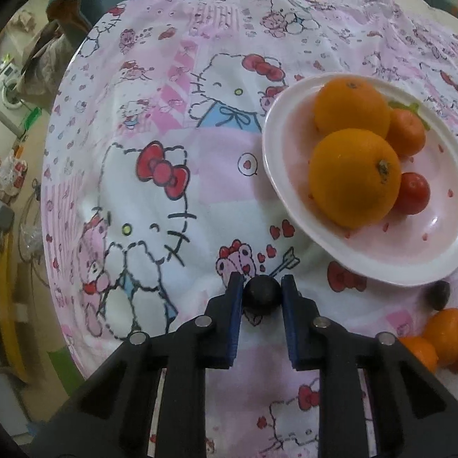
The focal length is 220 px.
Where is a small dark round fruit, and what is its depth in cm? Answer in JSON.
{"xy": [262, 296], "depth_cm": 11.0}
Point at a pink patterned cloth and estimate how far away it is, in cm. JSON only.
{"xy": [160, 201], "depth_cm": 12.9}
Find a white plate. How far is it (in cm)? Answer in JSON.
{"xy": [421, 248], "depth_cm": 12.8}
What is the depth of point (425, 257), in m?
0.120
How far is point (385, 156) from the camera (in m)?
0.100
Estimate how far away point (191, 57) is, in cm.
18.0
